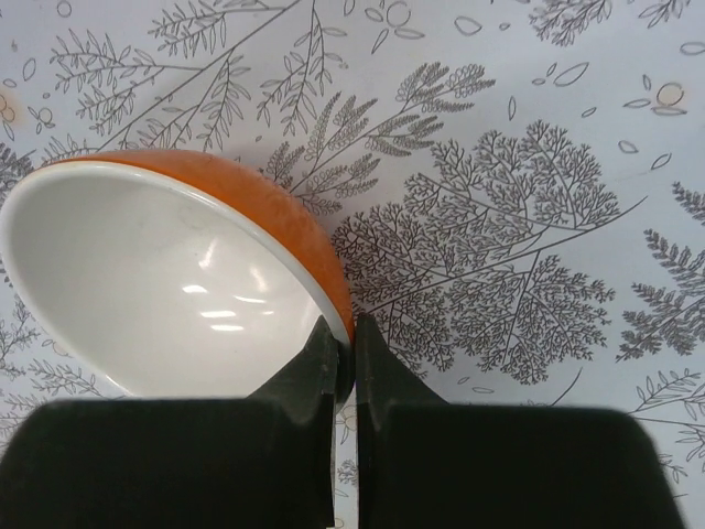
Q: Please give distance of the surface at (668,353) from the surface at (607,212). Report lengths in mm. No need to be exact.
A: 64 mm
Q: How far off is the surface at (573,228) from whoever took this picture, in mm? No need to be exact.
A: 161 mm
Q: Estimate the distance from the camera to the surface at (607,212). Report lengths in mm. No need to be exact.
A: 157 mm
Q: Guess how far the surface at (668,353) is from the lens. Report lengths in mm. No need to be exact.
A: 169 mm
